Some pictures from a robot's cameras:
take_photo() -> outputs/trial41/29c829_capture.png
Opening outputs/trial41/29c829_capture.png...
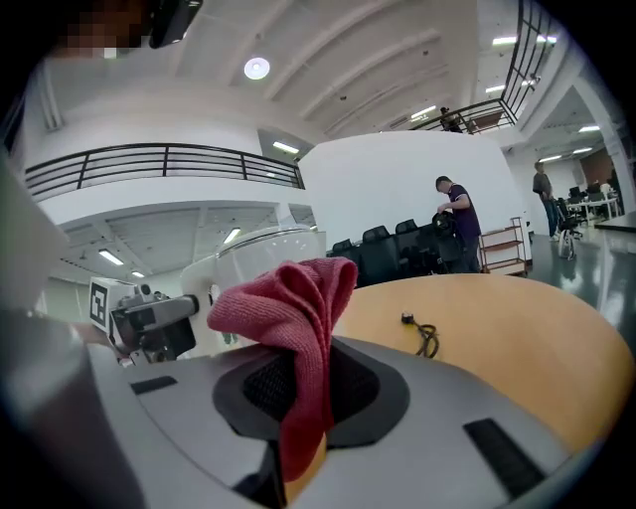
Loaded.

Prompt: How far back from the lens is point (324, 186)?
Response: Around 10.5 ft.

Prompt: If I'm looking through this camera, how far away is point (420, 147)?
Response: Around 6.0 ft.

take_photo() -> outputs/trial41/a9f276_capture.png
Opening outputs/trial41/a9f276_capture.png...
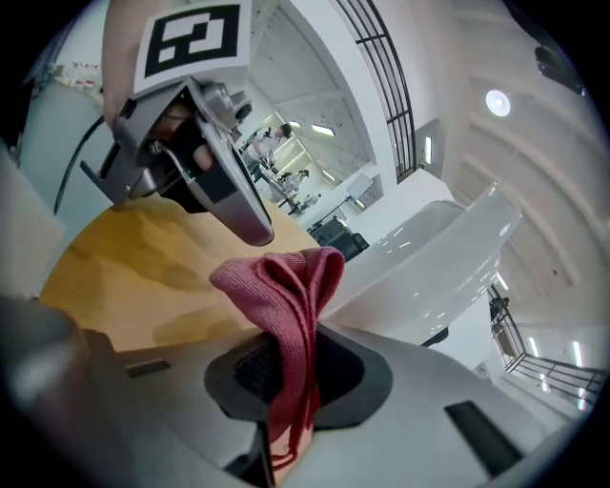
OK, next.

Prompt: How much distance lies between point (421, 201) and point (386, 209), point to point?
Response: Around 2.7 ft.

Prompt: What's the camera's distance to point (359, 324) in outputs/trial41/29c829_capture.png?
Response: Around 1.4 ft.

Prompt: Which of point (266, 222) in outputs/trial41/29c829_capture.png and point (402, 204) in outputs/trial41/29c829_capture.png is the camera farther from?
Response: Point (266, 222) in outputs/trial41/29c829_capture.png.

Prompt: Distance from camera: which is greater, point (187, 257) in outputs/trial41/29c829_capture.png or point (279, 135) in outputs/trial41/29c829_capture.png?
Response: Point (187, 257) in outputs/trial41/29c829_capture.png.

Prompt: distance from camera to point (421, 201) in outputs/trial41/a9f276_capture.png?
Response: Around 8.2 ft.

